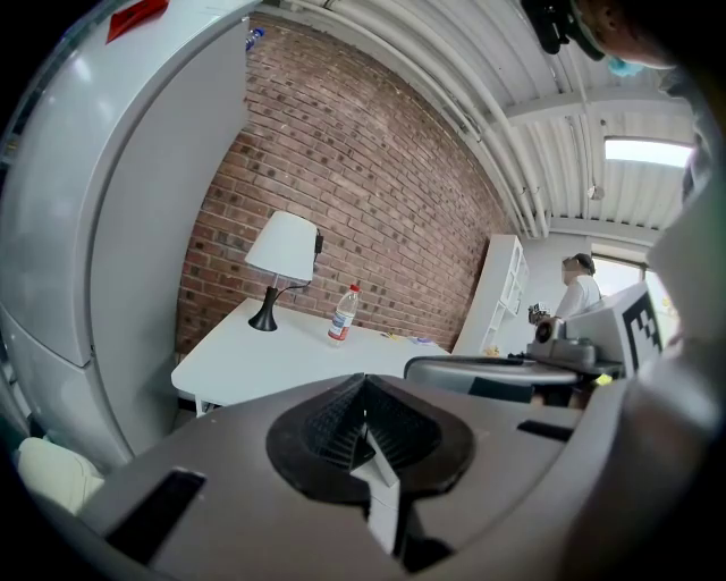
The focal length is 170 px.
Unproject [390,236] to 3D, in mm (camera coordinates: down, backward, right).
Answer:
(-317, -1037, 175)

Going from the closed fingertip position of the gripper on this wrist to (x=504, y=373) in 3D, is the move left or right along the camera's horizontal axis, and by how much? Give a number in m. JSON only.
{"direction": "right", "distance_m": 0.072}

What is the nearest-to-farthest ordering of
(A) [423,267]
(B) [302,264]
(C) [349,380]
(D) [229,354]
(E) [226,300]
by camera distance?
(C) [349,380] → (D) [229,354] → (B) [302,264] → (E) [226,300] → (A) [423,267]

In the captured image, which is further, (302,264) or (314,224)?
(314,224)

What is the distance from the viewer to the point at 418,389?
3.21 inches

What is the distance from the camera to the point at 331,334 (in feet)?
1.86

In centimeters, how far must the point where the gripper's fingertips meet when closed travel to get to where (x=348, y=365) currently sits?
43.4

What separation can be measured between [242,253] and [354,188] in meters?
0.66

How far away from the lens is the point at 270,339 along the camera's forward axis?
468 mm

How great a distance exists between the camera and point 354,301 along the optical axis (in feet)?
1.89

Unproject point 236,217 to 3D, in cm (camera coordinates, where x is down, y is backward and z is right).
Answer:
(-31.6, -64.2, -56.5)

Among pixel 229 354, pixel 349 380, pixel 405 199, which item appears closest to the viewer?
pixel 349 380

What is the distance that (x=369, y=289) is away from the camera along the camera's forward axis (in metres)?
1.04

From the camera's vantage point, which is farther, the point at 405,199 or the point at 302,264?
the point at 405,199

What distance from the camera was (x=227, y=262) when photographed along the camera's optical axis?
0.66 m

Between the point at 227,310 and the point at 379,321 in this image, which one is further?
the point at 379,321

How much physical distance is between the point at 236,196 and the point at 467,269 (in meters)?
1.85

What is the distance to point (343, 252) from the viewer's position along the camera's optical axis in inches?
36.08

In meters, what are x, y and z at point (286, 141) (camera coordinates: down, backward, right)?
(-0.719, -0.653, -0.373)

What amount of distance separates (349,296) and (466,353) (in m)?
1.51

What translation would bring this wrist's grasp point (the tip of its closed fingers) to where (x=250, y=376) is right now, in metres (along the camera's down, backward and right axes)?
(0.128, -0.183, -0.238)

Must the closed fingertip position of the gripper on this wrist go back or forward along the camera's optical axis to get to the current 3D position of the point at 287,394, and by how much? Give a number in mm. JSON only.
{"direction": "back", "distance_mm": 36}

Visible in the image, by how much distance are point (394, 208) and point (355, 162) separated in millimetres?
353

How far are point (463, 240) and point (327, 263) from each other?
1252 mm

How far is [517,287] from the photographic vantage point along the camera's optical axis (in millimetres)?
1700

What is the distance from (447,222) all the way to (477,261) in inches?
25.53

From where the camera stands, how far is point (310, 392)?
0.08 metres
